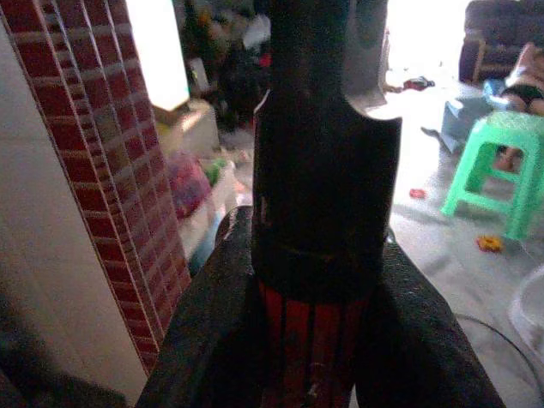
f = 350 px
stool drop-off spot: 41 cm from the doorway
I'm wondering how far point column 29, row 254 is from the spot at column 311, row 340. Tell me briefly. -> Somewhere around 687 millimeters.
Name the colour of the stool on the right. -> Light green
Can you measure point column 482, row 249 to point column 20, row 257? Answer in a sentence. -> That's roughly 1339 millimeters.
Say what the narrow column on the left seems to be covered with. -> It seems to be covered with small, glossy ceramic tiles.
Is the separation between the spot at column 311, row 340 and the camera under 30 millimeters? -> No.
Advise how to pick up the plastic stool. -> Grip it by the edge of its seat and lift it straight up, keeping it level.
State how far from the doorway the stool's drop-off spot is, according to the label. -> The label puts the stool's drop-off spot 41 cm from the doorway.
